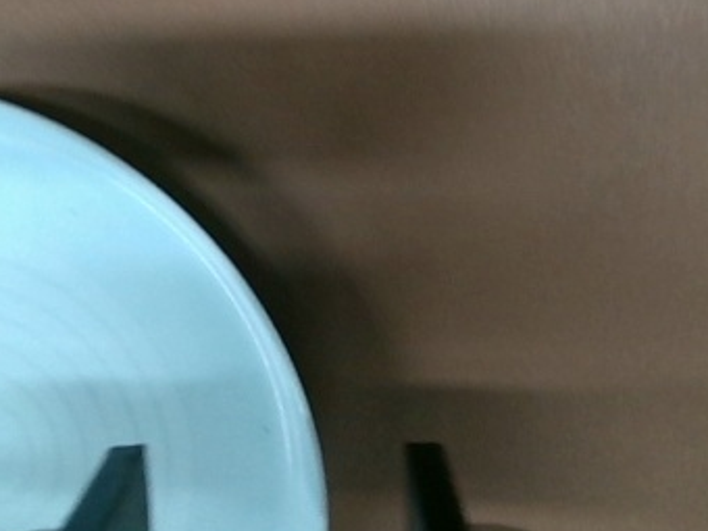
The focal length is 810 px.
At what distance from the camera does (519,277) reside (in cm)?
17.7

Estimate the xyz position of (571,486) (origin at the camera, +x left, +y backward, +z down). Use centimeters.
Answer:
(-4.9, -18.8, 4.9)

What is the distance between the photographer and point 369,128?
17.2cm

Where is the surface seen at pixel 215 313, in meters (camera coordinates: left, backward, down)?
(0.031, -0.183, 0.011)

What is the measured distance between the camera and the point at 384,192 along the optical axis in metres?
0.175

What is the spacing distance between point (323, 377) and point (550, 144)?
0.239ft

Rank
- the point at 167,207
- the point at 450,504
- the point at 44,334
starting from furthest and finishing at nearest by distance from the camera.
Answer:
1. the point at 44,334
2. the point at 167,207
3. the point at 450,504

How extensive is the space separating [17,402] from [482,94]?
13.3 cm

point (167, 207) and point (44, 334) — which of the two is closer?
point (167, 207)

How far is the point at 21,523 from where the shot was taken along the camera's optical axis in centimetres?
20.7

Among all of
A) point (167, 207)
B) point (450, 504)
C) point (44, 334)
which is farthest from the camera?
point (44, 334)

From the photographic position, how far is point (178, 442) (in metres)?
0.194

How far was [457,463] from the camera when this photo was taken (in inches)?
7.50

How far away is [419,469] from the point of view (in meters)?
0.148

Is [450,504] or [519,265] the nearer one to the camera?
[450,504]

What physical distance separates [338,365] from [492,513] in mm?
50

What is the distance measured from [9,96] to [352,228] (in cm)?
8.4

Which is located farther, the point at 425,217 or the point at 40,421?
the point at 40,421

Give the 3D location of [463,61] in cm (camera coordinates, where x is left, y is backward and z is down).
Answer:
(-2.3, -16.6, -4.3)

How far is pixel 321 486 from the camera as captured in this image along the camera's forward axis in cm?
18.2

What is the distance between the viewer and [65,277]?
187 mm

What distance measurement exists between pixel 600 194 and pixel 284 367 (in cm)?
7.7
